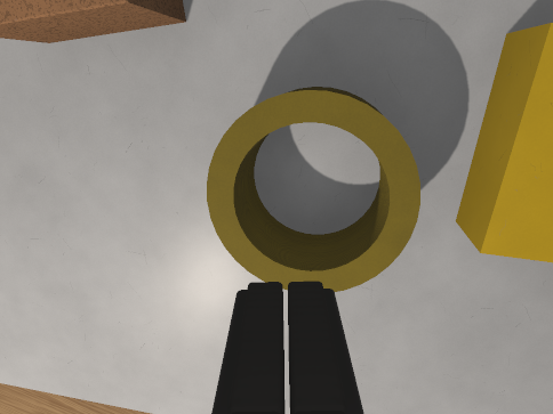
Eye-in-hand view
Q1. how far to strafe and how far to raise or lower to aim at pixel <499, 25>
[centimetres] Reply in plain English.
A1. Lining up the fingers on pixel <499, 25> means moving them 10.7 cm right and 7.9 cm up.

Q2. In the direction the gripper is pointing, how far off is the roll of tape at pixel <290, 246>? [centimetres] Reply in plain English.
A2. Counting only the direction the gripper points, the roll of tape is ahead of the jaw tips by 12.1 cm.

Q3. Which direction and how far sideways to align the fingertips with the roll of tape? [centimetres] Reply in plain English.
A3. To be in line with the roll of tape, the fingertips should slide 0.4 cm right.

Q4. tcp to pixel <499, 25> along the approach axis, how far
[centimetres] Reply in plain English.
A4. The gripper's remaining advance to be level with pixel <499, 25> is 13.0 cm.

